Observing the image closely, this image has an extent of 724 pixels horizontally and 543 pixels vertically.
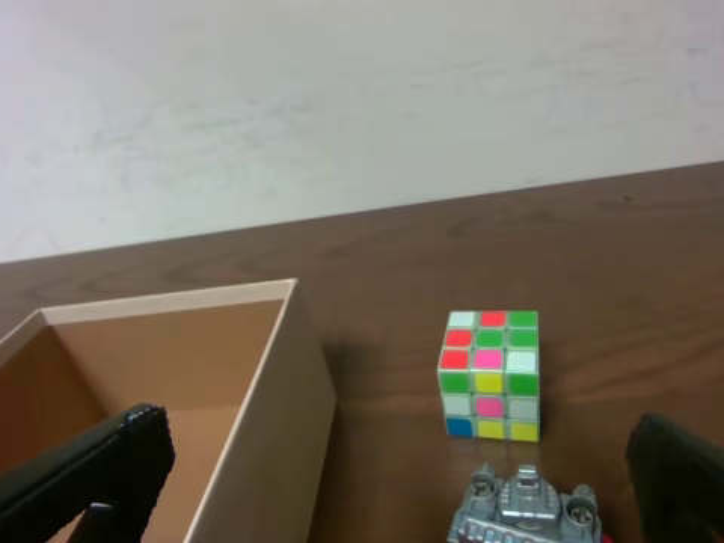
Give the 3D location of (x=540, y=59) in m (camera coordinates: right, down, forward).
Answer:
(0.192, -0.227, 0.509)

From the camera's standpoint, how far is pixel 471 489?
0.203m

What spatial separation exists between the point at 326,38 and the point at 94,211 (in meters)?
0.390

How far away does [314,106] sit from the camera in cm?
56.1

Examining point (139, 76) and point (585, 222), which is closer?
point (585, 222)

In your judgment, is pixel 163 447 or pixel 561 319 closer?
pixel 163 447

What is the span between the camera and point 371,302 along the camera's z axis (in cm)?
44.3

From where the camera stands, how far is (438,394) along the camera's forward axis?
32.9cm

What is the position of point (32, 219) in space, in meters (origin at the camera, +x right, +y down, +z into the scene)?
(-0.448, -0.071, 0.692)

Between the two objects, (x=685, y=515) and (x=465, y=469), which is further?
(x=465, y=469)

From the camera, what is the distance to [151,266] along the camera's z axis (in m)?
0.611

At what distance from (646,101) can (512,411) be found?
0.431 meters

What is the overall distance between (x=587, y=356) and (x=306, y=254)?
0.321m

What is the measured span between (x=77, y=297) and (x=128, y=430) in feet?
1.864

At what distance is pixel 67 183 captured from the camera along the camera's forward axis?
2.148 feet

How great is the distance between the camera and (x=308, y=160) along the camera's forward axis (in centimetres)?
59.6

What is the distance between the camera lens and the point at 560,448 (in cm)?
27.2

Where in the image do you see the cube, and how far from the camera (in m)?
(490, 374), 0.261 m
